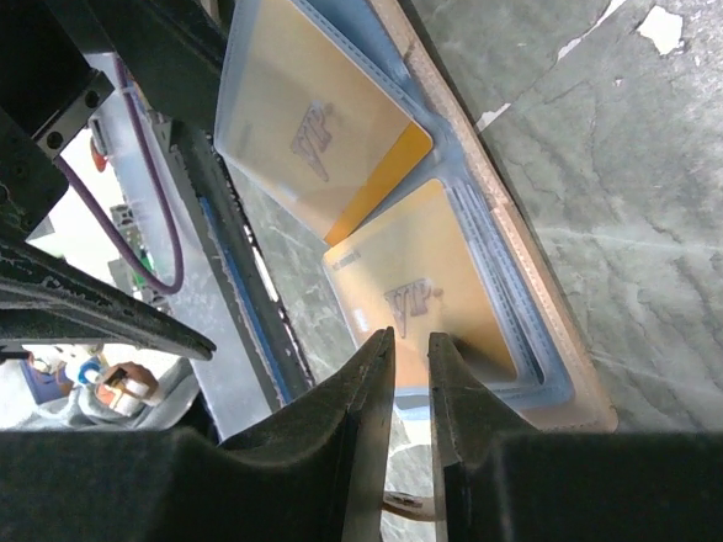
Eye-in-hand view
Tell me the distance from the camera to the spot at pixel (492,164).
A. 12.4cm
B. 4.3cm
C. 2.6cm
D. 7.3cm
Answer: A
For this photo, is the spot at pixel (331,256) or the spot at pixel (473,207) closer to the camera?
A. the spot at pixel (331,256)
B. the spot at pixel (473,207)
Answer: B
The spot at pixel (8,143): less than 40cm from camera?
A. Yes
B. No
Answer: A
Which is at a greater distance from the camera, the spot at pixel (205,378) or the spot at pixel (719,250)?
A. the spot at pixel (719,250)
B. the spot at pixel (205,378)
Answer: B
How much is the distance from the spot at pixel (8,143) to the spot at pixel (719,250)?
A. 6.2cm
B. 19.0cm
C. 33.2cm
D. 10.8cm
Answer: B
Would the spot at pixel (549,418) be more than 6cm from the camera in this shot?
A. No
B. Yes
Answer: B
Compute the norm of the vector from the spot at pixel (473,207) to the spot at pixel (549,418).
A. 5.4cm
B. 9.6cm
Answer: A
